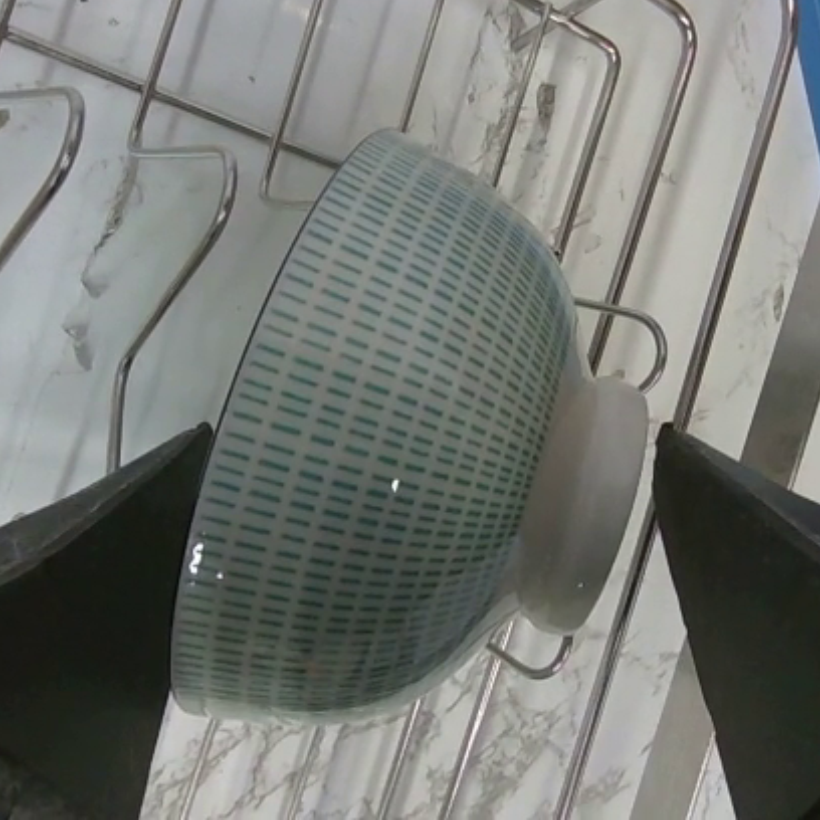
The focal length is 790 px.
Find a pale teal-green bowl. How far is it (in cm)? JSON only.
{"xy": [404, 499], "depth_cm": 10.6}
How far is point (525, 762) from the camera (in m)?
0.280
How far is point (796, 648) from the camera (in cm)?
9.1
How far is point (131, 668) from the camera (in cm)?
11.0
